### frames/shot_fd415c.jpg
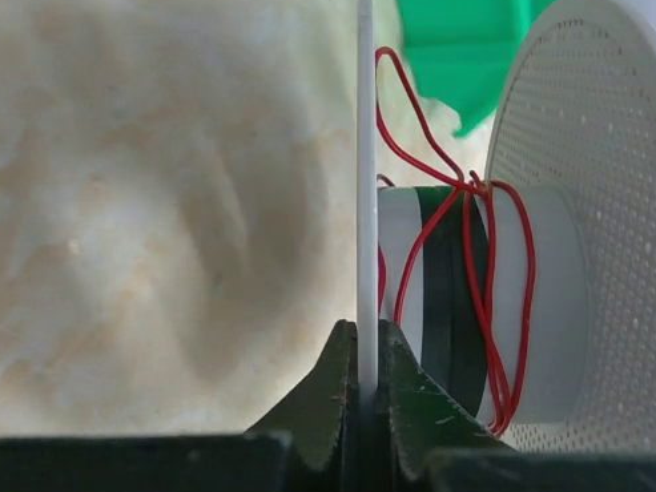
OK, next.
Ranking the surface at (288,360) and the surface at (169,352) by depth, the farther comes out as the surface at (288,360).
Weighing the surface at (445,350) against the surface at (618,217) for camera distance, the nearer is the surface at (618,217).
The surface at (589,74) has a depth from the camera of 154 mm.
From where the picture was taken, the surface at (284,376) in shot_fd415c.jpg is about 293 mm away.
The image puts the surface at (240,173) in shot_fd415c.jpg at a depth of 254 mm.
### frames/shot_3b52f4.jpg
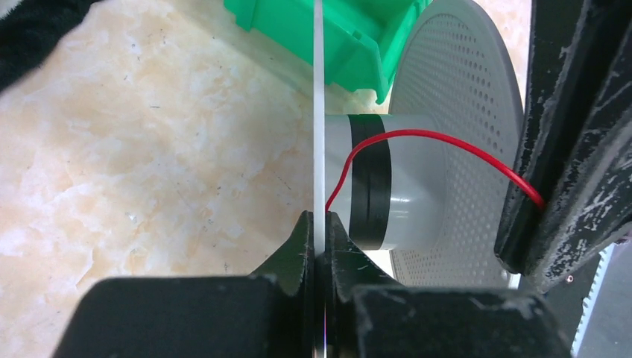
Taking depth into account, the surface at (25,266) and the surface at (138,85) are 154 mm apart.
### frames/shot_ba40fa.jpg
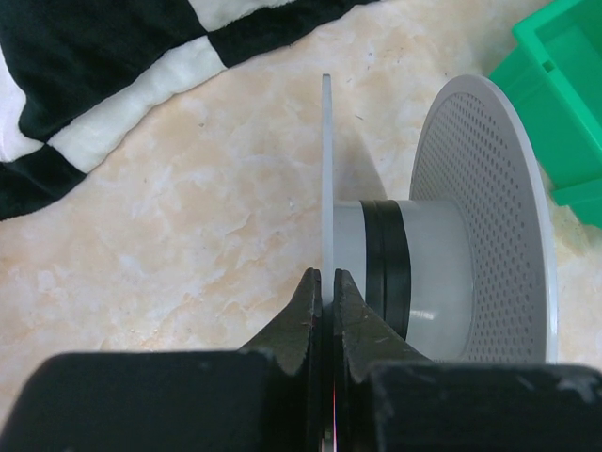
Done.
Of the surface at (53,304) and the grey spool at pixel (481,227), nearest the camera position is the grey spool at pixel (481,227).
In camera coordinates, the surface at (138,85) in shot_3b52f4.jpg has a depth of 263 mm.
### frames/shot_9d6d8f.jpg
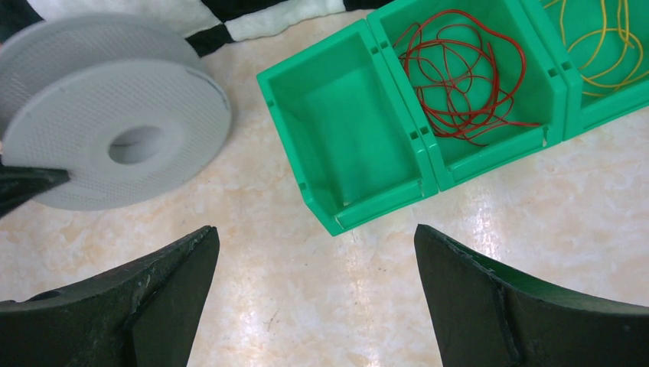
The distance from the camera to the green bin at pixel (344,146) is 387 mm.
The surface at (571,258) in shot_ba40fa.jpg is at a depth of 317 mm.
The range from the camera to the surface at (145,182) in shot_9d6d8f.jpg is 366 mm.
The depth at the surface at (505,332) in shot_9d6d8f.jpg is 77 mm.
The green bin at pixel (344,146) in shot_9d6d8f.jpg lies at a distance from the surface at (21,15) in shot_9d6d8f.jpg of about 359 mm.
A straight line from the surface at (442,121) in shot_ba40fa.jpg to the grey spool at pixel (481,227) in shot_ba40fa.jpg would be 65 mm long.
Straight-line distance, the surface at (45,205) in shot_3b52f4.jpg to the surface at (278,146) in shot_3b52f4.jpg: 178 mm.
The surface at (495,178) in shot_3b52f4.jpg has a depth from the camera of 119 mm.
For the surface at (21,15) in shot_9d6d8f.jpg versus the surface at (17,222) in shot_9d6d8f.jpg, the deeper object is the surface at (17,222) in shot_9d6d8f.jpg.
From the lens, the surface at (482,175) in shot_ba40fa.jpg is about 162 mm away.
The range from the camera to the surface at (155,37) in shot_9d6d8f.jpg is 309 mm.
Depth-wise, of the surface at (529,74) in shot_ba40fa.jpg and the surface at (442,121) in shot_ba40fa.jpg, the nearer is the surface at (442,121) in shot_ba40fa.jpg.
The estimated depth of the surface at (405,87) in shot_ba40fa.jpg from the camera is 335 mm.
